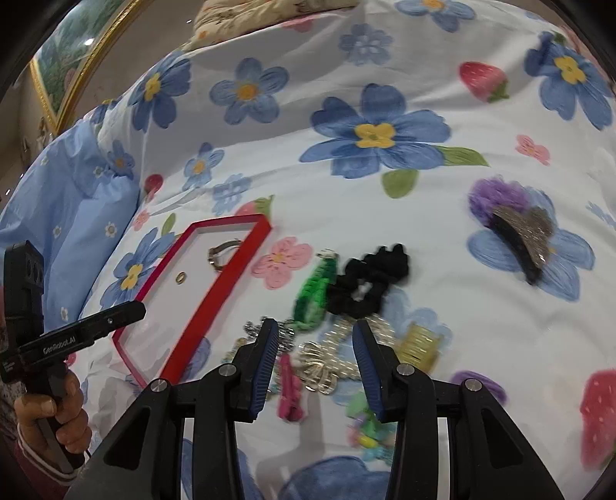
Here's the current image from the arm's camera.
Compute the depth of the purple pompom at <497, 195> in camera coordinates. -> That's 7.8 inches.
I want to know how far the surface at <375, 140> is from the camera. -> It's about 15.1 inches away.
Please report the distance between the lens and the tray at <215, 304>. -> 10.4 inches or so.
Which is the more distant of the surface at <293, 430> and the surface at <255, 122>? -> It would be the surface at <255, 122>.
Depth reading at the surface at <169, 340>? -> It's roughly 10.7 inches from the lens.
